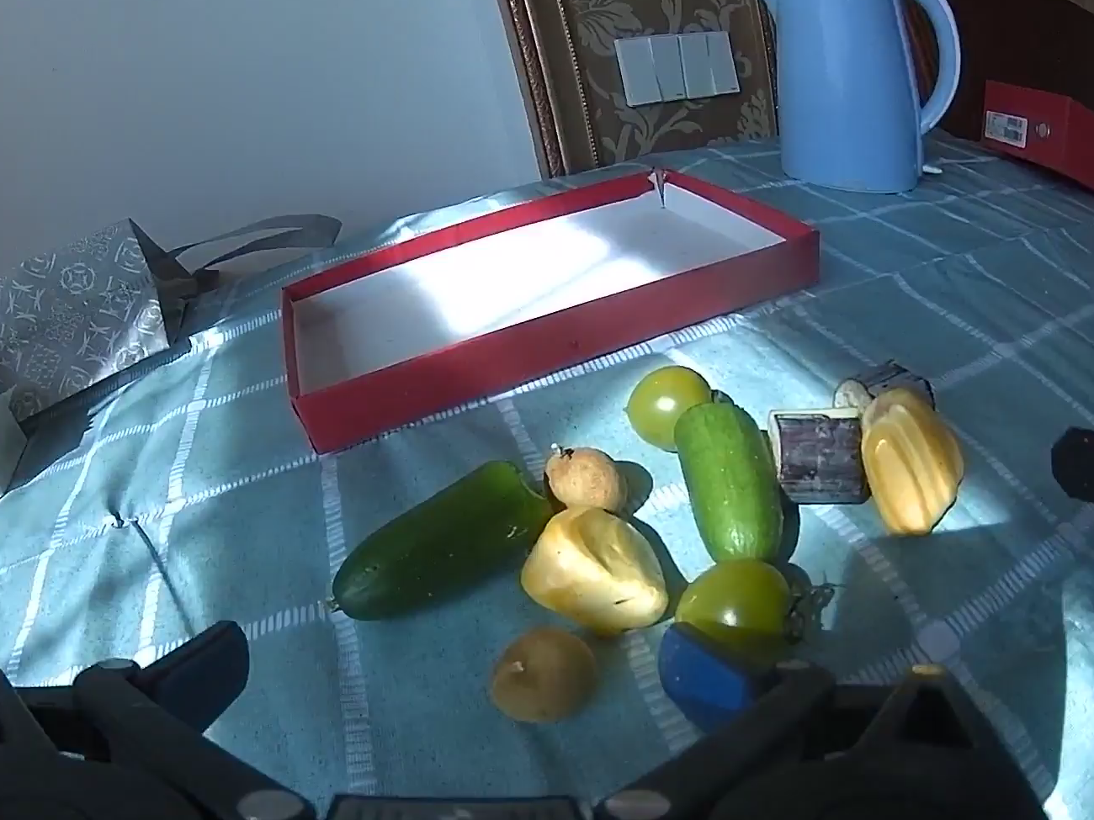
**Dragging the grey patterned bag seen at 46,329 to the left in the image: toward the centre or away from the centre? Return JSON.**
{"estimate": "away from the centre"}

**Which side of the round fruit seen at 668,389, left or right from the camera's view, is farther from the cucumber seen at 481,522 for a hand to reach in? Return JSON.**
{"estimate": "right"}

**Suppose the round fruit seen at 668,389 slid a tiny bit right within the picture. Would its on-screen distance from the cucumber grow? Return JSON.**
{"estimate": "yes"}

